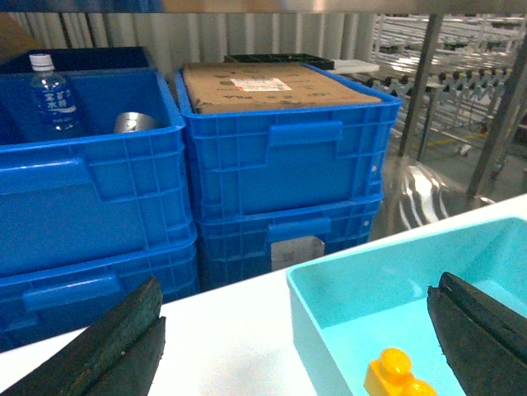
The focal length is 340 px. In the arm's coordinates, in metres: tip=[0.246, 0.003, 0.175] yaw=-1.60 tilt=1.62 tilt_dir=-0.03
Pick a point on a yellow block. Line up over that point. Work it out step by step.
Yellow block: at (399, 376)
Spot straight below the gripper: below the picture
Error right in the picture ≈ 0.100 m
Error up in the picture ≈ 0.102 m
Picture right, in the arm's axes = (cos(yaw), sin(yaw)) = (cos(-1.60), sin(-1.60)) = (-0.029, -1.000)
Picture up, in the arm's axes = (-sin(yaw), cos(yaw)) = (1.000, -0.029)
Move = error right · picture right + error up · picture up = 0.100 · (-0.029, -1.000) + 0.102 · (1.000, -0.029) = (0.099, -0.103) m
Goal = tip + move = (0.246, 0.003) + (0.099, -0.103) = (0.345, -0.100) m
Length of the move = √(0.099² + (-0.103)²) = 0.143 m
Already lined up (within 0.02 m)? 0.143 ≥ 0.02, so no
